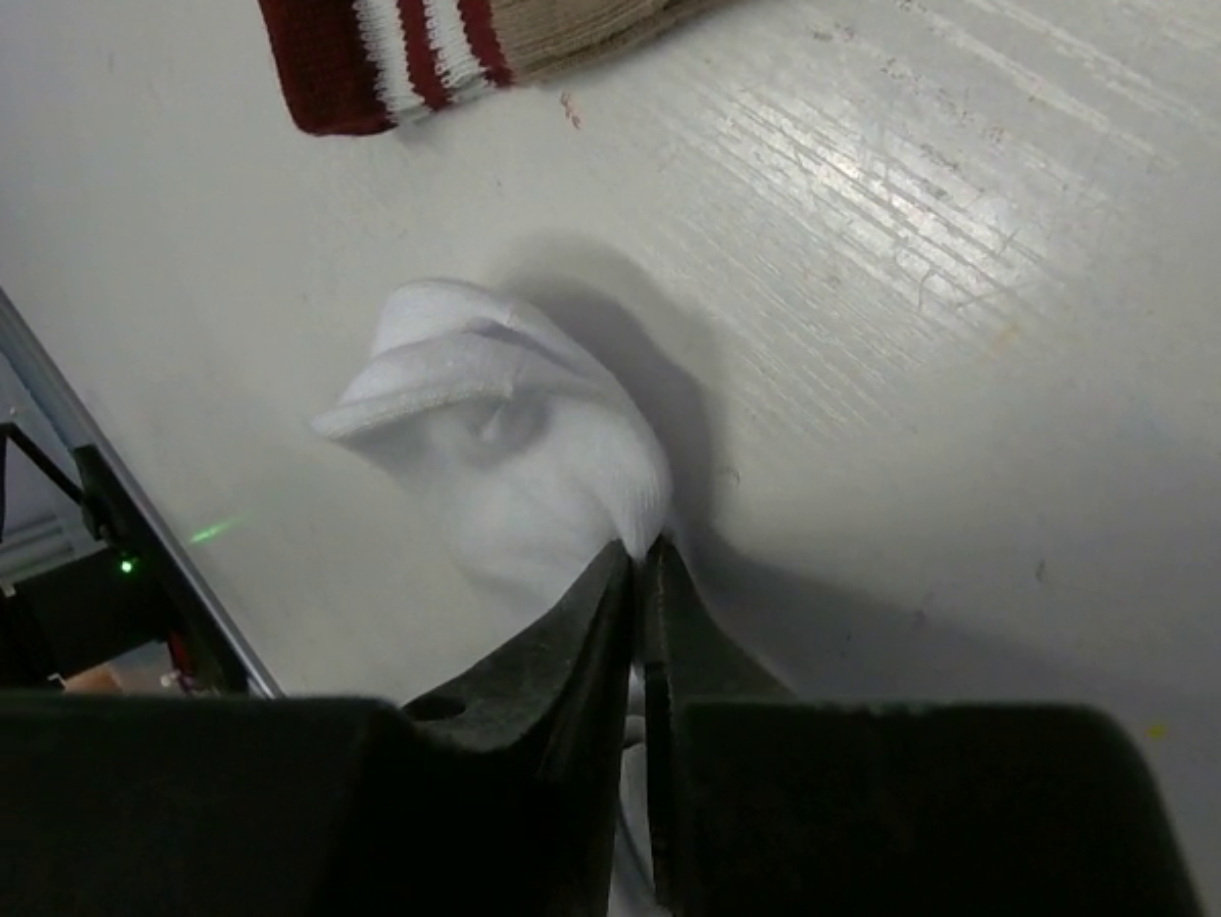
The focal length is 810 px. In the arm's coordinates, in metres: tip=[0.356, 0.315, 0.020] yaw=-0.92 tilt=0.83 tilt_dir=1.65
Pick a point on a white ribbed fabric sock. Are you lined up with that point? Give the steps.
White ribbed fabric sock: at (527, 454)
Where the gripper would land if lowered straight down: (661, 547)
Gap right in the image: about -0.022 m
Gap up in the image: about 0.017 m
Image right, in the arm's axes = (cos(yaw), sin(yaw)) = (cos(-0.92), sin(-0.92)) = (0.606, -0.796)
Image up, in the arm's axes = (-sin(yaw), cos(yaw)) = (0.796, 0.606)
Move = gap right * image right + gap up * image up = -0.022 * (0.606, -0.796) + 0.017 * (0.796, 0.606) = (0.000, 0.028) m
Target = tip + move = (0.356, 0.315) + (0.000, 0.028) = (0.356, 0.343) m
Length of the move = sqrt(0.000^2 + 0.028^2) = 0.028 m
Lined up (within 0.02 m)? 0.028 >= 0.02, so no
